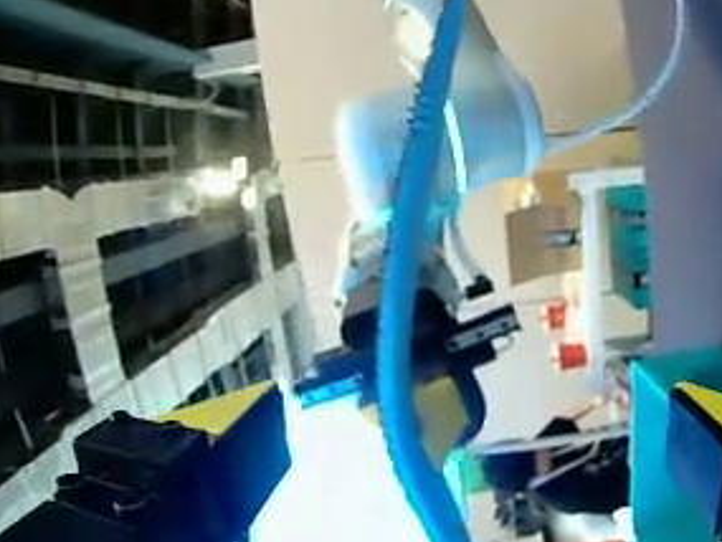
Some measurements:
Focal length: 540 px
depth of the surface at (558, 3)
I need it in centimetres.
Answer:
185.7 centimetres
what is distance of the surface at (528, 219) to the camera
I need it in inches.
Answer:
66.4 inches
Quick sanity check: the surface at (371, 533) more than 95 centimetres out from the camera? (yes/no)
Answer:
yes
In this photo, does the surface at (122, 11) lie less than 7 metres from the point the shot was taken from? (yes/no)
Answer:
yes
